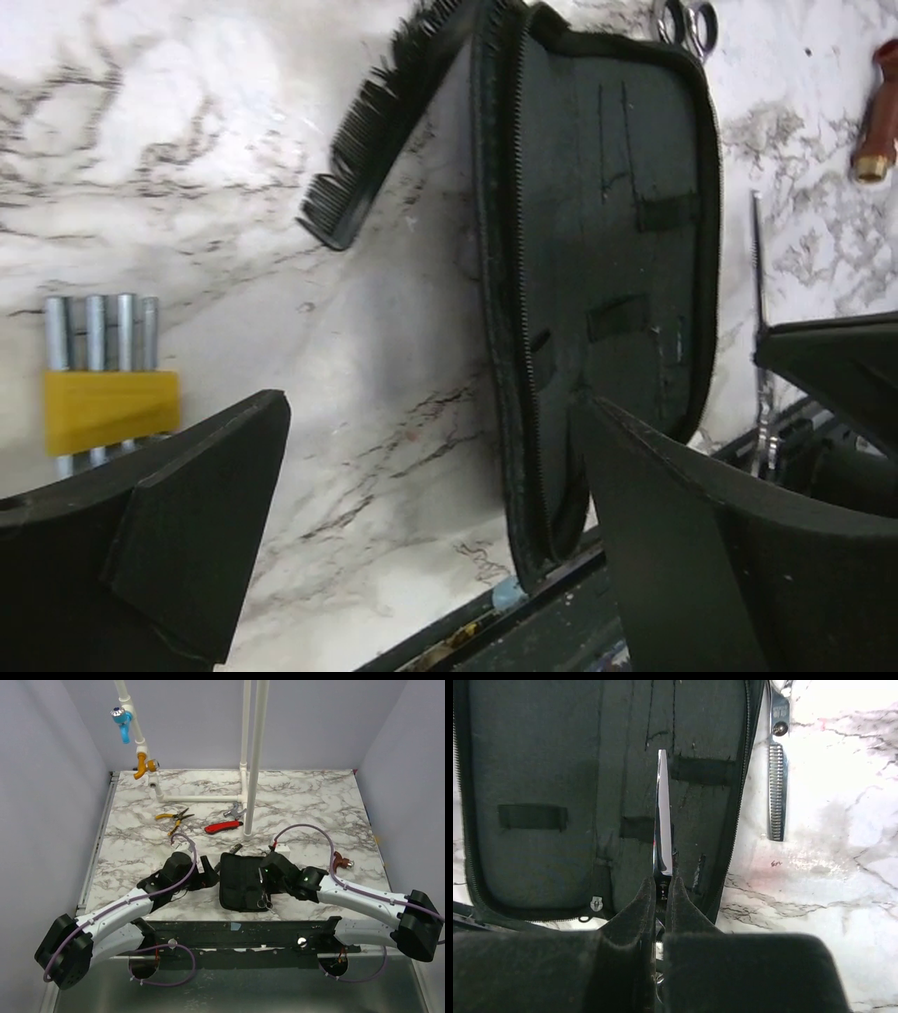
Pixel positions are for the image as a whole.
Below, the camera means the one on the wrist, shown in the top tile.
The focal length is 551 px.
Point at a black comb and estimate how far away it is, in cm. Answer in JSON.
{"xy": [386, 126], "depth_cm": 19.5}
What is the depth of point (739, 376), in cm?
37.3
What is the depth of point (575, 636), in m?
0.307
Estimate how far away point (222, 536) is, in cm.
10.9
